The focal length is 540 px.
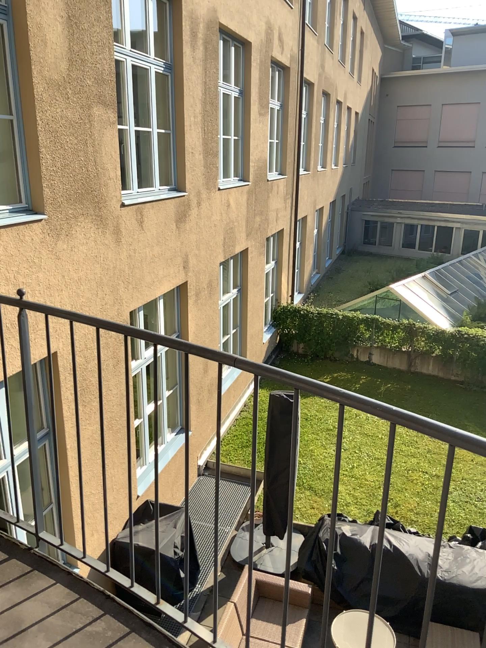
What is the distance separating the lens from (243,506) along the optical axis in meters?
1.50

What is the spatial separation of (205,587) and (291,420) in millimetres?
700

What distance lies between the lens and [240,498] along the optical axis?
1.50m

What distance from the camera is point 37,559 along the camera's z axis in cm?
209

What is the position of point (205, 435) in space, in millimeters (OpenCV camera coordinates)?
(-111, 323, 1534)

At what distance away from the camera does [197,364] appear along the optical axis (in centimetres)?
151

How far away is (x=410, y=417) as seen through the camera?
1062mm

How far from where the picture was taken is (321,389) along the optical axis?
3.96 ft

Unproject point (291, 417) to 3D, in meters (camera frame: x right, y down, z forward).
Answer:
(0.12, 0.24, 1.35)

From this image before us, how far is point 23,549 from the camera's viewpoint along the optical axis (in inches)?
84.2

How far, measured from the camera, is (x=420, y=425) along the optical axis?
102 cm

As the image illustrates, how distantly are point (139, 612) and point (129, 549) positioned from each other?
0.68 ft

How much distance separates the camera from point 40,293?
4.93 m

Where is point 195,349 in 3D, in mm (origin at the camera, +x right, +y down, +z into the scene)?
(-140, 77, 1529)
